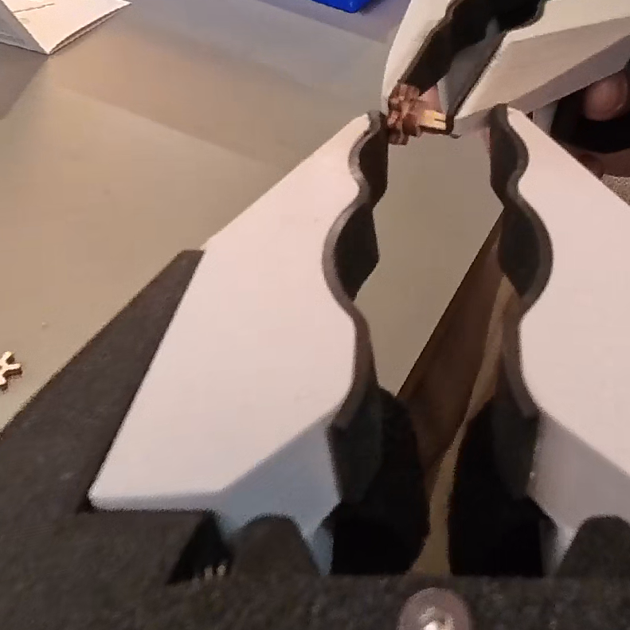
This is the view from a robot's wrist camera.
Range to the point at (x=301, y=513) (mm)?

76 millimetres

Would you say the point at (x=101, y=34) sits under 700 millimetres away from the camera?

yes

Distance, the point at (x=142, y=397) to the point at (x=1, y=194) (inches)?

11.0 inches

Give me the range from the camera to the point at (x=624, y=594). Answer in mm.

54 millimetres

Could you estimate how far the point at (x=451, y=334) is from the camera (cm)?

29.2 centimetres

